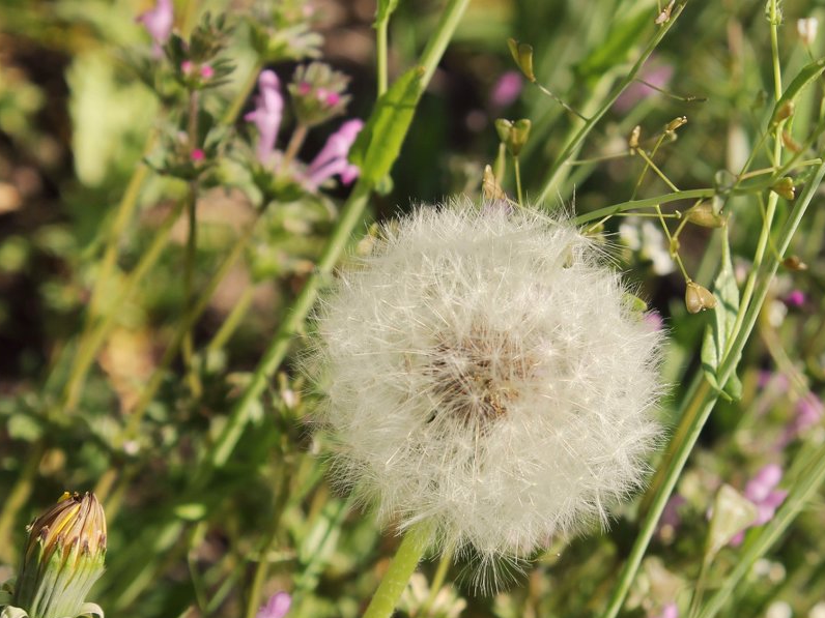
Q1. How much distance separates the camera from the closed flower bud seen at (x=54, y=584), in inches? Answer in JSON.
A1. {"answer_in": 7.8}

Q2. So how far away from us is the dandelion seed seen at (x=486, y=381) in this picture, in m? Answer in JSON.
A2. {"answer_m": 0.217}

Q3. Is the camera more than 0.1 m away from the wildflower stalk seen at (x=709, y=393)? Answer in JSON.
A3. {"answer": true}

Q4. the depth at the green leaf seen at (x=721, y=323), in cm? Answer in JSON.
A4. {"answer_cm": 21.9}

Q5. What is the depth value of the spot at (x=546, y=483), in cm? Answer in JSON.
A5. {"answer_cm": 21.7}

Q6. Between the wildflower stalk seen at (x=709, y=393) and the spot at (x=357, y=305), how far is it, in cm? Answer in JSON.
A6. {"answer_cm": 4.8}

